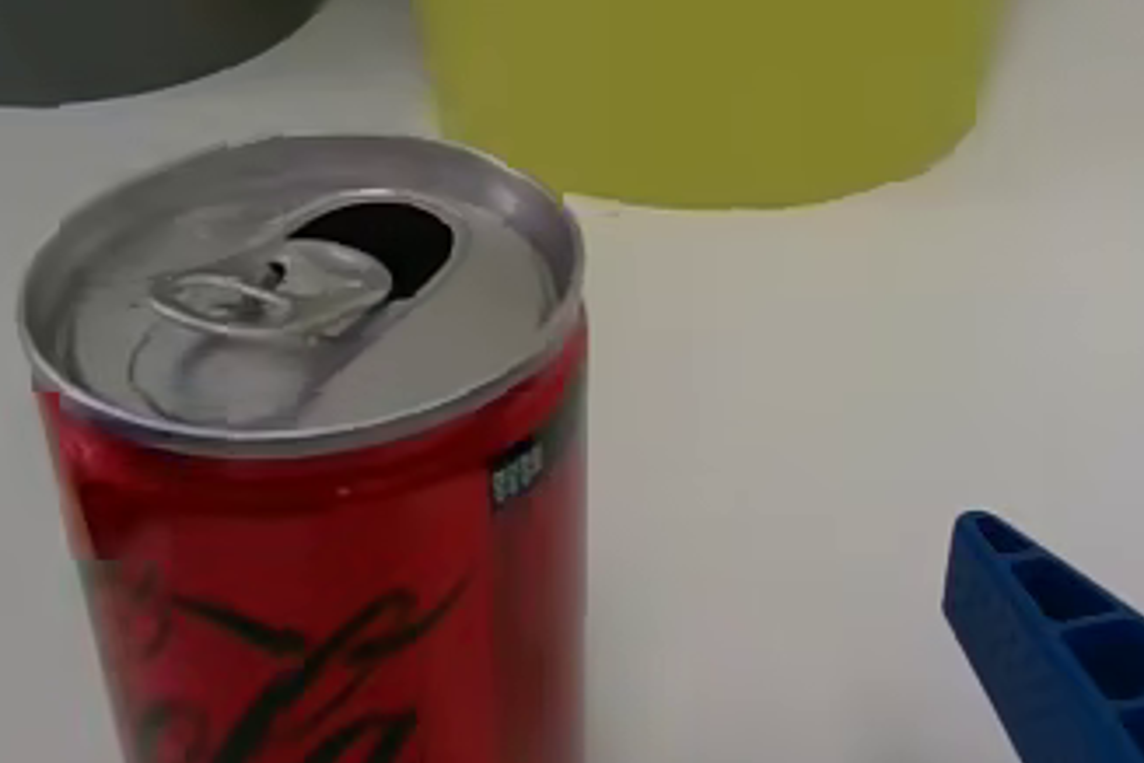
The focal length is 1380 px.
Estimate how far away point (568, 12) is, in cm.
32.0
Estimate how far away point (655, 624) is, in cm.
22.2
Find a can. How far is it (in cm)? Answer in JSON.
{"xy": [323, 628], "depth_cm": 11.4}
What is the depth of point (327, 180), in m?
0.14
